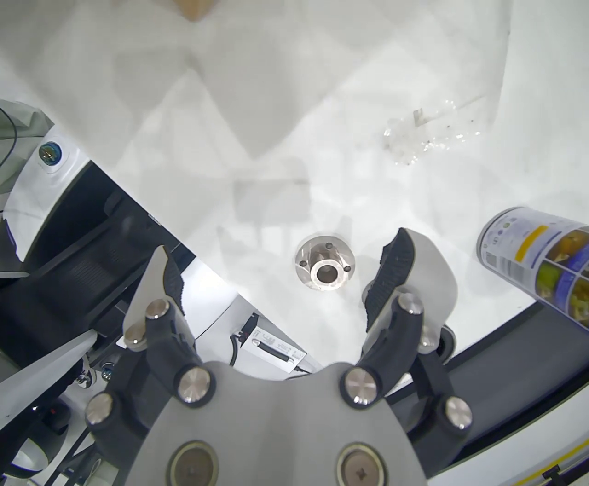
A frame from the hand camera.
Need depth of point x=438, y=159 from the camera.
Answer:
Maybe 7.1 inches.
Camera-to-point x=70, y=147 range?
Answer:
Around 17.2 inches.
What distance separates point x=419, y=43 from the camera?
Answer:
6.1 inches from the camera.
From where the camera sits, does point x=69, y=78 lie nearer than point x=494, y=369? True or false?
Answer:
True
Please tell me the depth of point x=482, y=347 as seen from the camera.
Answer:
Its depth is about 18.0 inches.
Looking at this photo, what's the depth of point x=186, y=298?
Answer:
Around 20.7 inches.
